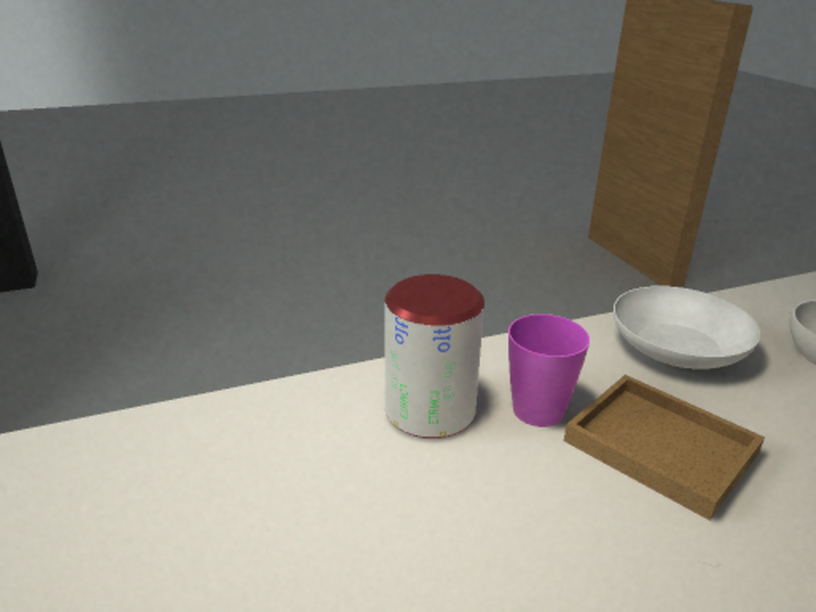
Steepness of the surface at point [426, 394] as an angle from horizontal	90°
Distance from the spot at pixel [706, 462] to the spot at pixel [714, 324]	20.1 centimetres
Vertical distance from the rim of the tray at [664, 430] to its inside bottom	1.2 centimetres
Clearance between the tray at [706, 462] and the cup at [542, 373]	1.2 centimetres
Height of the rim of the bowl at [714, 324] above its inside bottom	2.9 centimetres
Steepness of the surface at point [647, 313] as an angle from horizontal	37°
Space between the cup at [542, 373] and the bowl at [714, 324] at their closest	8.4 centimetres
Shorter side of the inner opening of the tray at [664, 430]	8.3 centimetres
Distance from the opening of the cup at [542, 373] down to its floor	7.1 centimetres
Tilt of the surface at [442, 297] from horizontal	0°
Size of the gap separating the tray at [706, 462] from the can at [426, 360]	7.1 centimetres
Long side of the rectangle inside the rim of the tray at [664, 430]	10.5 centimetres
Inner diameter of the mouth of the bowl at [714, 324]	12.6 centimetres
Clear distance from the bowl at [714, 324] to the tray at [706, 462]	3.5 centimetres
